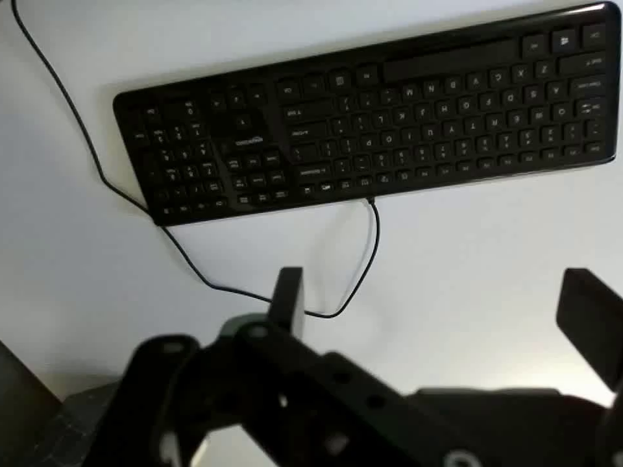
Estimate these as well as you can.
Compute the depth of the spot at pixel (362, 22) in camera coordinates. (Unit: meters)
Estimated at 0.410 m.
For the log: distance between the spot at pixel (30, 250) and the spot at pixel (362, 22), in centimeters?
Straight line: 44.8 cm.
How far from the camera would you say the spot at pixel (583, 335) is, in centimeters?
The depth is 14.0 cm.
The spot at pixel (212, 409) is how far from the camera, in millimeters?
About 115 mm from the camera.
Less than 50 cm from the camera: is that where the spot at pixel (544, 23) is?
Yes
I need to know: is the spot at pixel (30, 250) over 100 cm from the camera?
No
